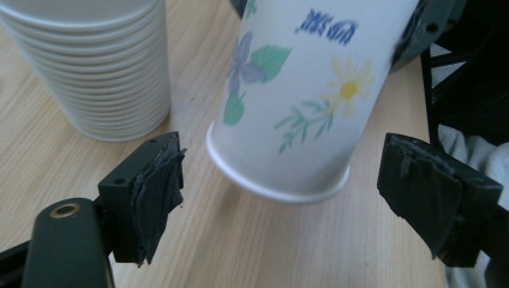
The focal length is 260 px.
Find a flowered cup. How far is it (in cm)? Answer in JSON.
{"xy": [310, 66], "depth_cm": 8.0}
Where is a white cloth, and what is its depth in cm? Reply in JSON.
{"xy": [485, 156], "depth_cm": 25.7}
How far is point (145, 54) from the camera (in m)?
0.134
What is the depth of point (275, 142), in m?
0.092
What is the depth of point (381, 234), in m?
0.194
